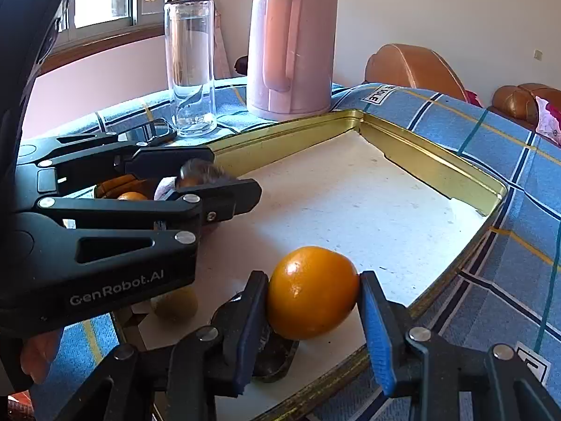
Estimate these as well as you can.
Is the breadth of the orange at x=313, y=288 smaller than 2 inches? yes
Checking: how far is the orange at x=313, y=288 from the pink jug at x=295, y=6? Round it. Around 13 inches.
